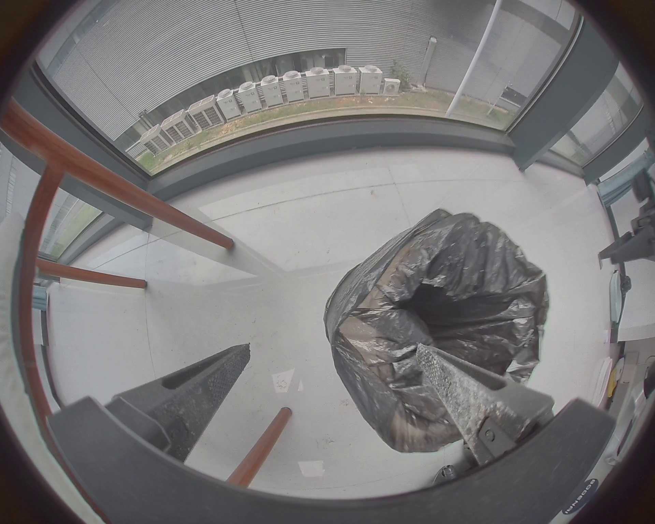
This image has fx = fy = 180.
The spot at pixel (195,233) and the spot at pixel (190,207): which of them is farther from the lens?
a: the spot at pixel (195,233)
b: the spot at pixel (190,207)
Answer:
b
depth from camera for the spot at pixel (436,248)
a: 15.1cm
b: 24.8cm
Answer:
a
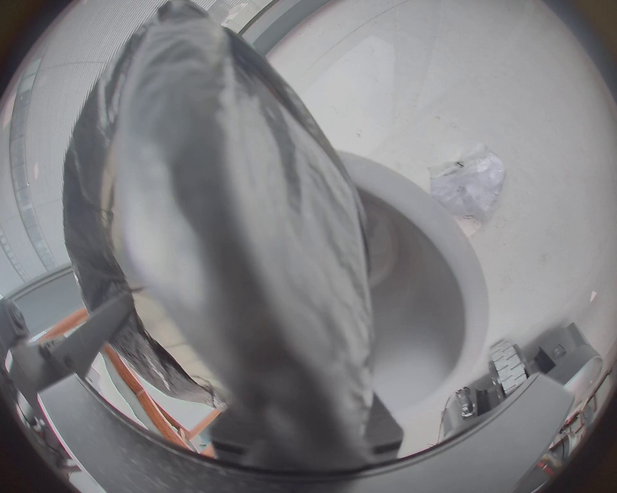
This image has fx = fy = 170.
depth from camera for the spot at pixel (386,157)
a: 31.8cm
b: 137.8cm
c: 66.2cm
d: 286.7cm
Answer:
a
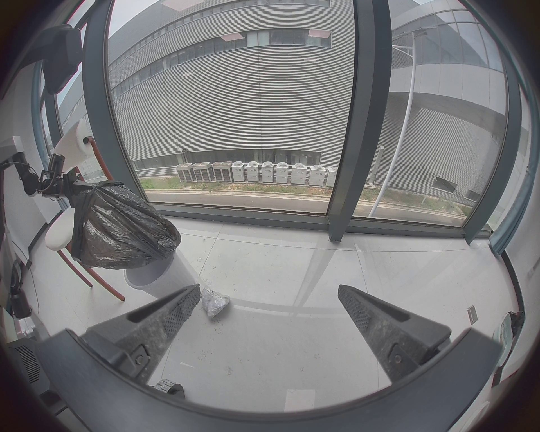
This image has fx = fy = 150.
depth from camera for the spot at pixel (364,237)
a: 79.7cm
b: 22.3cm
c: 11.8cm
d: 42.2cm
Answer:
a
